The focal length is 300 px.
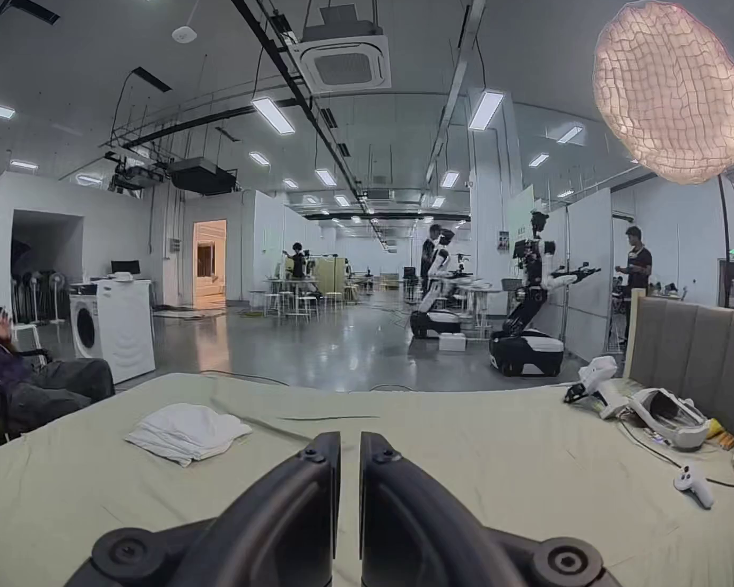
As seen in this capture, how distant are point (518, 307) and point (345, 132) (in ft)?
19.812

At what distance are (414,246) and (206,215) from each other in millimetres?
5189

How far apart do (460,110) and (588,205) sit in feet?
14.300

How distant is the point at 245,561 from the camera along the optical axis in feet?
0.135

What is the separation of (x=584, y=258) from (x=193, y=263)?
7.756m

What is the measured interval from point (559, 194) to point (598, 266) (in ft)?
16.751

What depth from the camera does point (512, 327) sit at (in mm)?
2623

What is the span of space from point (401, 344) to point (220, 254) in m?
5.473

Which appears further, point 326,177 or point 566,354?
point 326,177

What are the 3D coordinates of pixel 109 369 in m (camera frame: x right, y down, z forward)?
(-1.222, 0.345, 1.044)

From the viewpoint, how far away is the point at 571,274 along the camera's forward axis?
2.300 meters

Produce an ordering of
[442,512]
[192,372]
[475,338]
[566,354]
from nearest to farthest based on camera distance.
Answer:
1. [442,512]
2. [192,372]
3. [566,354]
4. [475,338]

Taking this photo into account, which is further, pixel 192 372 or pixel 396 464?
pixel 192 372

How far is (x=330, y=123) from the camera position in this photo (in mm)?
6406

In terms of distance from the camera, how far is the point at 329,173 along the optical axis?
7180mm

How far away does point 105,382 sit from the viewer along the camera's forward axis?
1002 millimetres

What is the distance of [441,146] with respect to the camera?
6.374 metres

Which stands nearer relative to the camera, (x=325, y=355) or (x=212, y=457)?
(x=212, y=457)

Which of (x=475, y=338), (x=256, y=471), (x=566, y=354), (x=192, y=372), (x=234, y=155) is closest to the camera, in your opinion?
(x=256, y=471)

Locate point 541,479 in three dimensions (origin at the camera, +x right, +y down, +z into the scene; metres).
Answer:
(0.362, 0.372, 0.468)

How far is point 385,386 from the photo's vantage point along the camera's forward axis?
7.549ft

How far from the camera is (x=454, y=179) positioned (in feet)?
22.109

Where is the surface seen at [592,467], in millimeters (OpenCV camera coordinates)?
(504, 374, 467)
